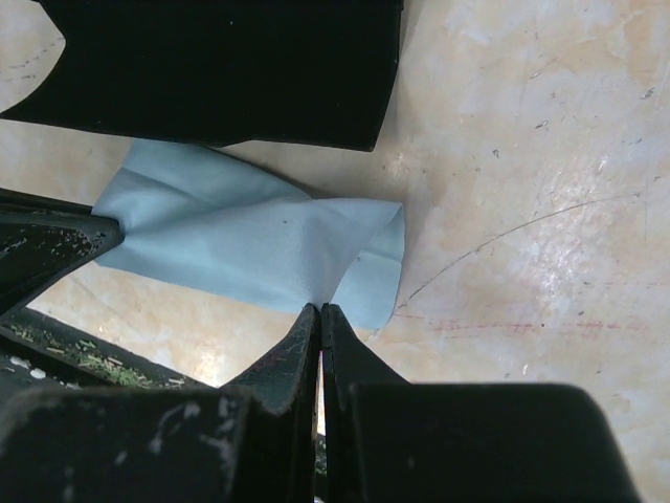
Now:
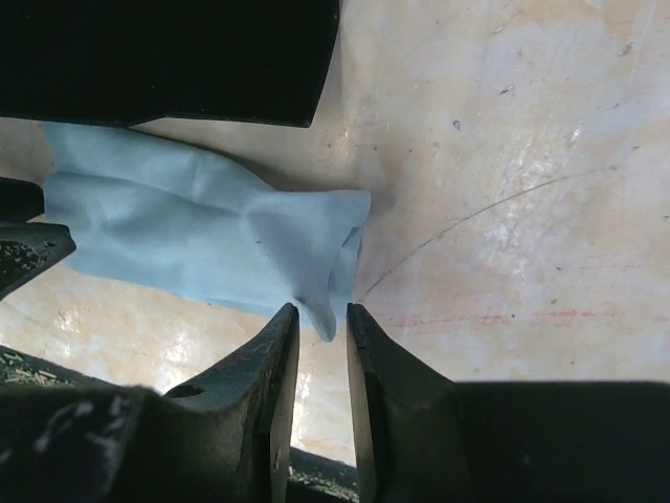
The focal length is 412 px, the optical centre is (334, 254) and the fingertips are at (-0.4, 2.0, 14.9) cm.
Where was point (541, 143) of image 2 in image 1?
[571, 171]
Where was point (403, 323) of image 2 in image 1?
[441, 327]
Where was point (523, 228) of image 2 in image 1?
[554, 246]
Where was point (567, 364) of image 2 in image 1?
[593, 372]
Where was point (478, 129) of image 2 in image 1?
[515, 157]
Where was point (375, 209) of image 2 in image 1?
[420, 223]
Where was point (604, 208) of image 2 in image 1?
[628, 229]
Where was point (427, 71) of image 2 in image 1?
[472, 108]
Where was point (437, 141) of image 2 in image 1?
[478, 167]
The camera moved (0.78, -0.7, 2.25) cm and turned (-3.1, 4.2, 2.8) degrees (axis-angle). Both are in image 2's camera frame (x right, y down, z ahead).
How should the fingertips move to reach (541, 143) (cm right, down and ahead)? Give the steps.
Same point in image 1: (571, 171)
Lens distortion: small, but the shift is too small to rely on once the turn is undone
Estimated depth ≈ 13.0 cm
Right of the camera = (x − centre x) × depth / focal length = (541 − 334) × 13.0 / 412 = 6.5 cm
Down from the camera = (y − centre y) × depth / focal length = (143 − 254) × 13.0 / 412 = -3.5 cm
From the fingertips = (right, down, depth) − fingertips = (6.5, -3.5, 13.0) − (-0.4, 2.0, 14.9) = (6.9, -5.5, -1.9) cm
Would closing now pinch that exact spot? no
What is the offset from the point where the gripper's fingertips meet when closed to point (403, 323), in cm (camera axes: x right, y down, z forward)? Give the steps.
Same point in image 1: (441, 327)
Lens distortion: small
Without the rotation = (441, 327) rotated by (3.1, -4.2, -2.8) degrees = (411, 299)
Parallax in y = 299 − 323 = -24 px
Pixels from centre = 299 − 254 = 45 px
Depth = (focal length × move down − pixels from centre × move ahead) / parallax = (412 × (-0.7) − 45 × 2.25) / (-24) = (-288.4 − 101.25) / (-24) = -389.65 / (-24) = 16.2 cm
Right of the camera = (x − centre x) × depth / focal length = (403 − 334) × 16.2 / 412 = 2.7 cm
Down from the camera = (y − centre y) × depth / focal length = (323 − 254) × 16.2 / 412 = 2.7 cm
From the fingertips = (right, down, depth) − fingertips = (2.7, 2.7, 16.2) − (-0.4, 2.0, 14.9) = (3.1, 0.7, 1.3) cm
Would closing now pinch that exact spot? maybe
